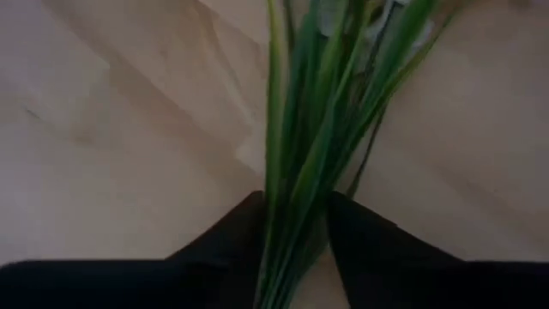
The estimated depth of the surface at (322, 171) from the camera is 10.3 cm.
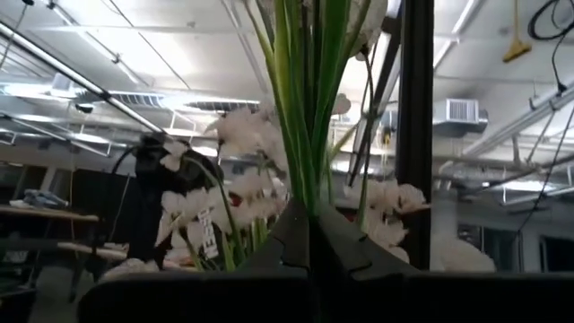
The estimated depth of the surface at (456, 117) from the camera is 338.6 cm.
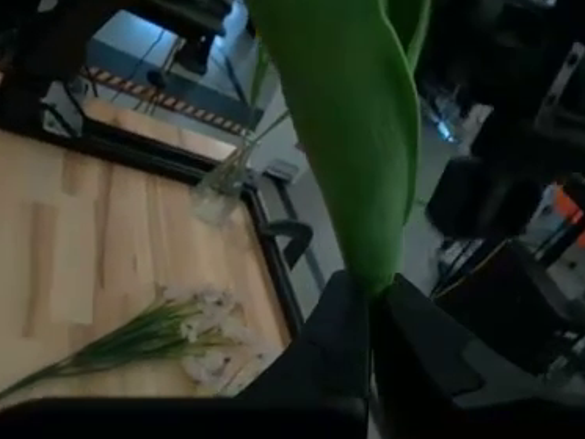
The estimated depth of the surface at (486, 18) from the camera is 25.0 cm.
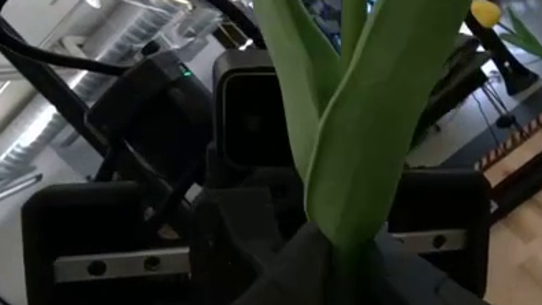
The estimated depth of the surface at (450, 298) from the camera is 6.5 cm.
